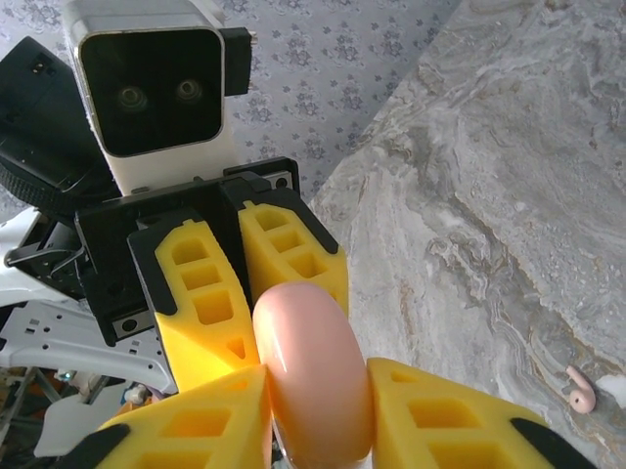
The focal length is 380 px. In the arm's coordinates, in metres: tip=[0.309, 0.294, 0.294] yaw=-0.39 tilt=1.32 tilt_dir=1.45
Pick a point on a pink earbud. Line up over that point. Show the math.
Pink earbud: pixel (583, 396)
Going straight down, the gripper lands at: (318, 379)
Offset right in the picture ≈ -0.004 m
Offset up in the picture ≈ 0.062 m (measured in the arm's xy plane; from this camera angle, the point appears below the landing spot)
Picture right, in the arm's axes = (cos(yaw), sin(yaw)) = (cos(-0.39), sin(-0.39)) = (0.925, -0.380)
Picture up, in the arm's axes = (-sin(yaw), cos(yaw)) = (0.380, 0.925)
Move = offset right × picture right + offset up × picture up = -0.004 × (0.925, -0.380) + 0.062 × (0.380, 0.925) = (0.020, 0.059) m
Target = tip + move = (0.309, 0.294) + (0.020, 0.059) = (0.329, 0.353) m
Distance to move = √(0.020² + 0.059²) = 0.062 m
Lined up before moving (within 0.02 m)? 0.062 ≥ 0.02, so no
